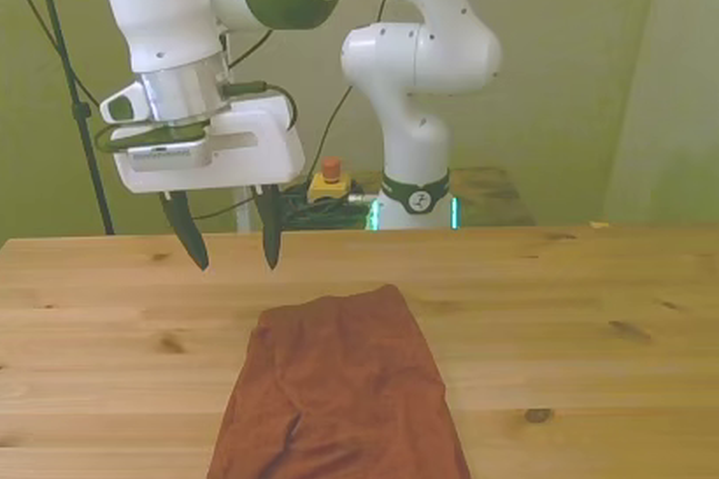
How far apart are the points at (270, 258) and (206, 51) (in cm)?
21.5
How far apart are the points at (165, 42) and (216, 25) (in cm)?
7.4
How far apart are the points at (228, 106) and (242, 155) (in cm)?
4.7
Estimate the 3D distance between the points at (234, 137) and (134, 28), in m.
0.128
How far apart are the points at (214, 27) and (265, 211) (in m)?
0.181
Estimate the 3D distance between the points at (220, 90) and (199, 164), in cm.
7.8
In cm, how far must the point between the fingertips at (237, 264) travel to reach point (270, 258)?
5.0
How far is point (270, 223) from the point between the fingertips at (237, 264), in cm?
7.3
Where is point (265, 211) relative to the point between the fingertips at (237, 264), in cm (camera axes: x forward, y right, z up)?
-6.4, 3.5, 5.1
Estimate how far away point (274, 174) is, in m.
0.658
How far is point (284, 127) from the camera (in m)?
0.645
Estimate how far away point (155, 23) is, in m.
0.596
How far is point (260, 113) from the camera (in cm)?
63.0
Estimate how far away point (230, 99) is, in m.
0.650
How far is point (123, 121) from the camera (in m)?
0.671
